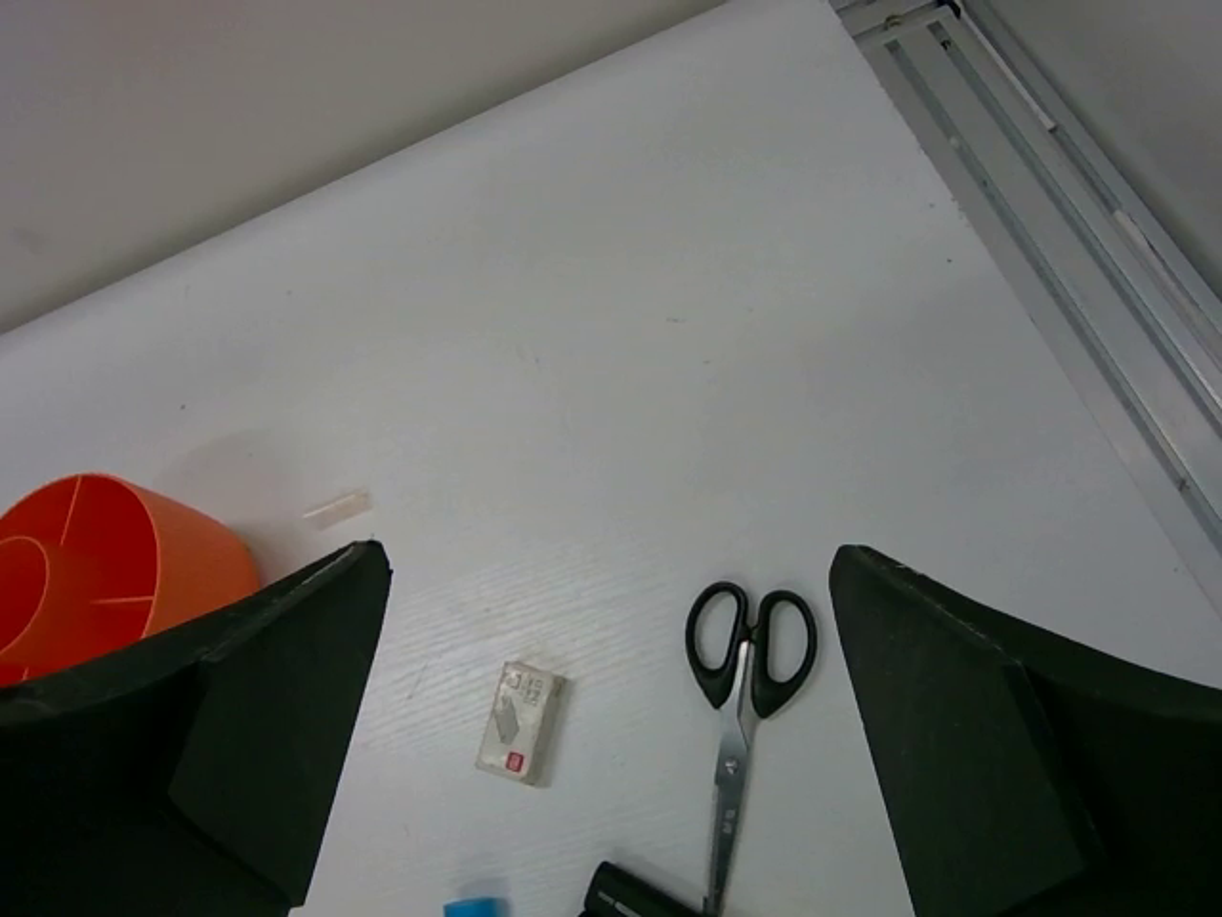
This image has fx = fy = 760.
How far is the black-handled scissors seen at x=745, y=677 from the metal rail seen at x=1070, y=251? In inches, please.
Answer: 12.0
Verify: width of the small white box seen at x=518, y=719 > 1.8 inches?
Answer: no
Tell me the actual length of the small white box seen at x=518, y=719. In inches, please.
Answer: 2.1
